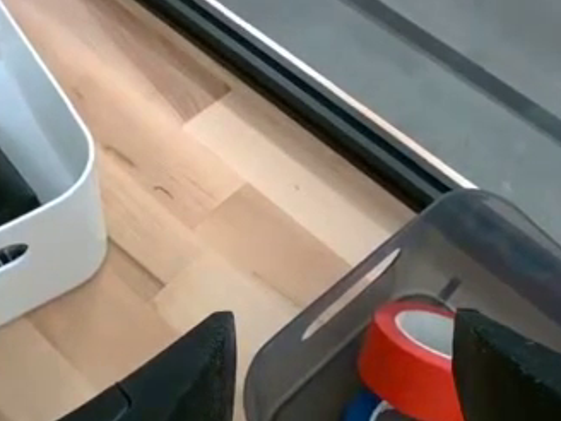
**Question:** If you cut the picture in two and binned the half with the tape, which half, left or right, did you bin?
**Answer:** Right

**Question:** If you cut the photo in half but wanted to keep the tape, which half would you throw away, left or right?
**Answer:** Left

